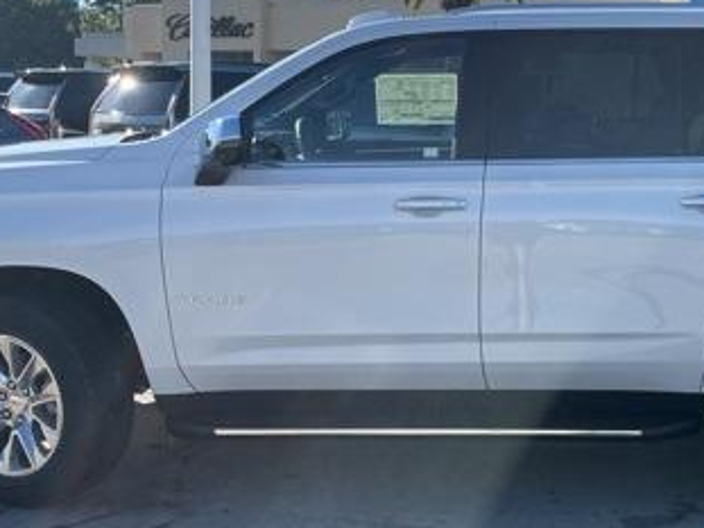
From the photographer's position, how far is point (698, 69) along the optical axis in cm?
464

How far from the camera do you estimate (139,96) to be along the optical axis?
1211cm

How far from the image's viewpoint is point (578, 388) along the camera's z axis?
15.2 ft

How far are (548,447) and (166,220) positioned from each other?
2188 mm

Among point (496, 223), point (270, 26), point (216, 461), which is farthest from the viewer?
point (270, 26)

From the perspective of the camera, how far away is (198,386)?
4.84 meters

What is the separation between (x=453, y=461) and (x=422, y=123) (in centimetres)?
165

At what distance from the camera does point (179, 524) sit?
4.90m

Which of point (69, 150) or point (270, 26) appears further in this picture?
point (270, 26)

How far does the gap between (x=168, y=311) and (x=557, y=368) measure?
59.6 inches

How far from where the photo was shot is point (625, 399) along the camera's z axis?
463 cm

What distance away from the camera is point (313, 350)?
4706mm

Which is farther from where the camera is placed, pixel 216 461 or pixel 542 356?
pixel 216 461

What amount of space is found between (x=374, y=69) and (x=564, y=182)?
2.96ft

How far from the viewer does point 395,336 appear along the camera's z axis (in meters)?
4.64

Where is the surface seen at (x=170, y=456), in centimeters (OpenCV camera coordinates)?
(-83, 89, 578)

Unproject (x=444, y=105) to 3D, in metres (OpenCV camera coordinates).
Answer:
(0.37, -0.63, 4.77)

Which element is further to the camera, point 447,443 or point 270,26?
point 270,26

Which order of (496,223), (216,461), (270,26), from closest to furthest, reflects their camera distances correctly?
(496,223), (216,461), (270,26)

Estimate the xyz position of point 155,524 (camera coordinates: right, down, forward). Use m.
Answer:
(-0.76, 1.02, 4.90)

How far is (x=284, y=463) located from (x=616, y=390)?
171 cm

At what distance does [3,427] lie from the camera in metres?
5.04

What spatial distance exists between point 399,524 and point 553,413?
2.44 feet
